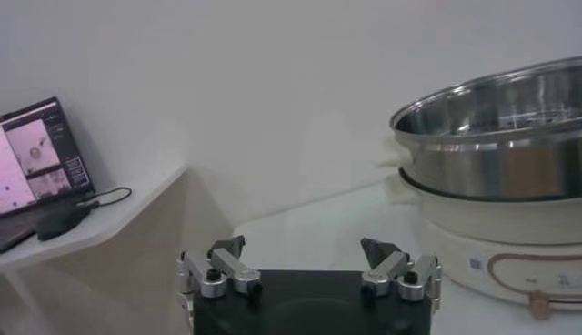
Input: distance camera the spot at x=246, y=147
[1] 0.752 m
[2] 0.358 m
Output: 1
Input: How far apart, point to point, are the spot at x=345, y=109 and the spot at x=504, y=155?
[1] 0.916 m
[2] 0.223 m
[3] 0.452 m
[4] 1.856 m
Output: 3
Input: Tell me how far into the scene the spot at x=345, y=109 sits, measured from the camera.
[1] 0.710 m
[2] 1.472 m
Output: 1
Input: What's the depth to the spot at x=276, y=299?
[1] 0.245 m
[2] 0.417 m
[3] 0.085 m
[4] 0.144 m
Output: 4
Input: Determine whether the spot at x=442, y=234 is positioned at a distance of less than 0.8 m from the camera.
[1] Yes
[2] No
Output: 1
Input: Between the spot at x=442, y=31 and the spot at x=504, y=155, which is further from where the shot was taken?
[1] the spot at x=504, y=155
[2] the spot at x=442, y=31
Output: 2
Input: How far away from the viewer does the spot at x=431, y=68 sit?
[1] 1.120 m
[2] 0.669 m
Output: 2
Input: Distance, the spot at x=431, y=68 to the spot at x=442, y=234?
[1] 0.433 m
[2] 0.239 m
[3] 0.783 m
[4] 1.417 m
Output: 1
